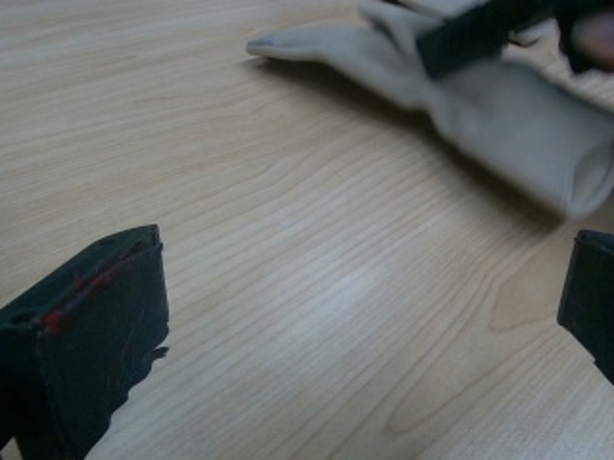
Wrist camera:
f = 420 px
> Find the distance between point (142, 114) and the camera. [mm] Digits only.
246
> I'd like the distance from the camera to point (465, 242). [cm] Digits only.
18.8
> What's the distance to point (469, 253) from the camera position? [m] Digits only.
0.183
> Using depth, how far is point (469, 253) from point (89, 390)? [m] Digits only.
0.158
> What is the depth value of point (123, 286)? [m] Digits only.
0.075
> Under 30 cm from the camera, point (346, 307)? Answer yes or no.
Yes
